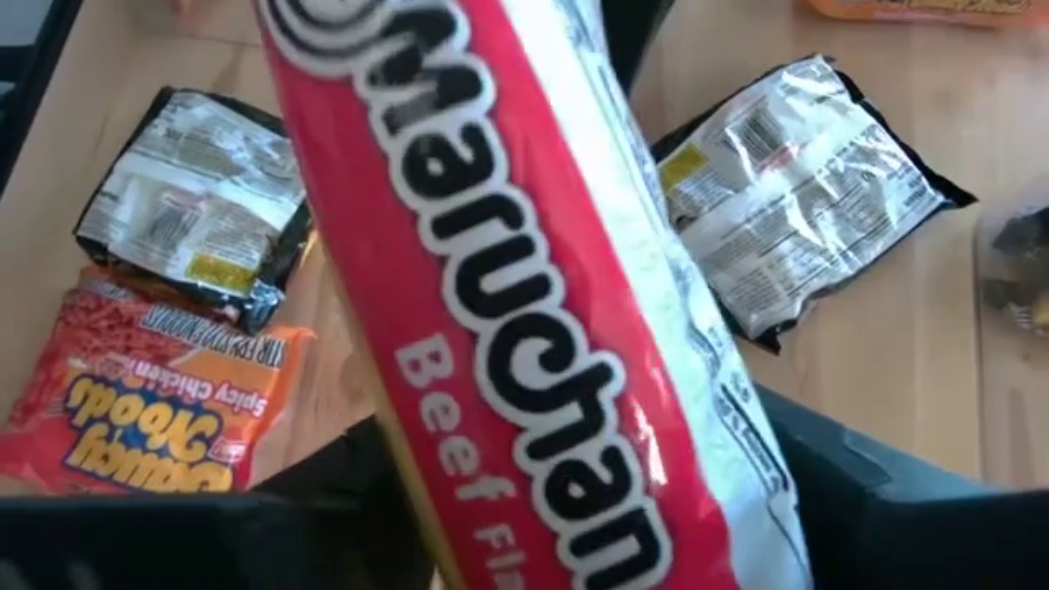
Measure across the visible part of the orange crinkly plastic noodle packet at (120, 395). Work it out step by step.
Actual span ~ 11.6 cm
Edge pixels: (34, 372), (262, 434)
Span in the image = sqrt((262 - 34)**2 + (434 - 372)**2) = 236 px
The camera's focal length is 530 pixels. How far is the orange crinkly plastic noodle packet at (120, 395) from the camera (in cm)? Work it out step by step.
Distance = focal length * actual span / span in the image = 530 * 11.6 / 236 = 26.1 cm
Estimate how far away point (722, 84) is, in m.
0.313
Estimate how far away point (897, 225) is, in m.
0.259
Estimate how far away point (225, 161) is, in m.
0.290
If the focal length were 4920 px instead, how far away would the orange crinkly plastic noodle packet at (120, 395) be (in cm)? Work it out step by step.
Distance = focal length * actual span / span in the image = 4920 * 11.6 / 236 = 241.8 cm
